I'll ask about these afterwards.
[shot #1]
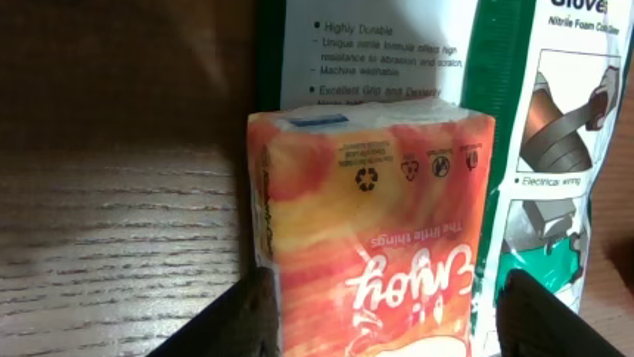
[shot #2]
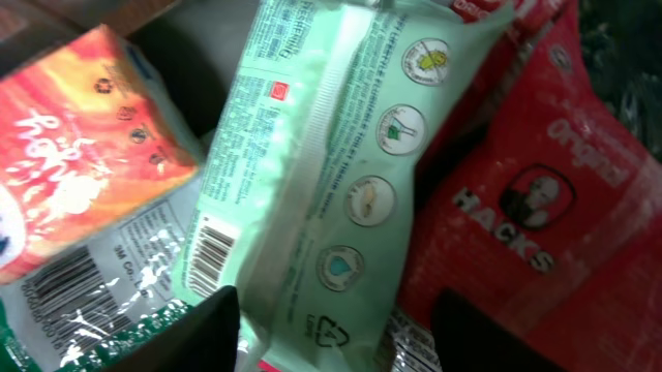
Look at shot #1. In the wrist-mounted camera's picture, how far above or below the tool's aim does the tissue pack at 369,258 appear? The tissue pack at 369,258 is 0.9 cm up.
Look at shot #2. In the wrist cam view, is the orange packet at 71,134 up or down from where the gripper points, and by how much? Approximately 4.3 cm up.
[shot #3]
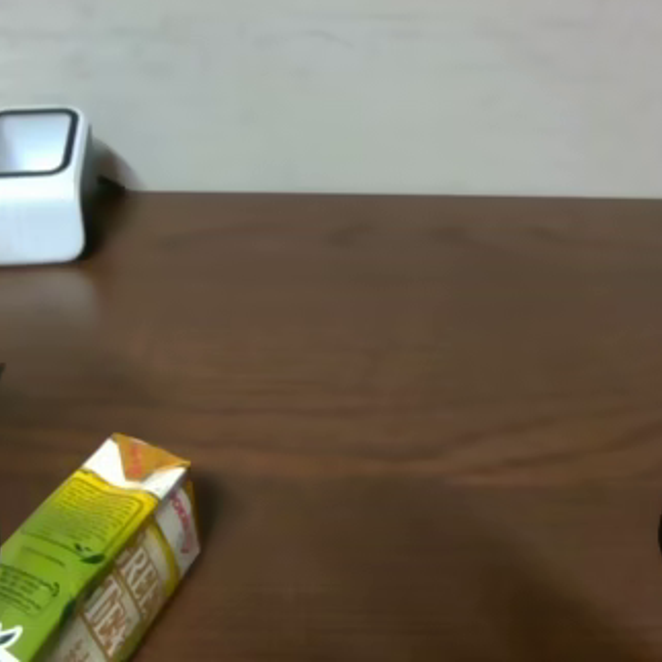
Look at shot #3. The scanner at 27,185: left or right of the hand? For the scanner at 27,185, it's left.
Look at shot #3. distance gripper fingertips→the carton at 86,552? roughly 14.8 cm
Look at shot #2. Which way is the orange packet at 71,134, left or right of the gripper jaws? left
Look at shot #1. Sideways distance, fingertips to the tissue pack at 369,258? Close to 0.2 cm to the left.
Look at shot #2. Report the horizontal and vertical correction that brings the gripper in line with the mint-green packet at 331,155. Needs 0.0 cm to the right and 4.1 cm up to point at the mint-green packet at 331,155.
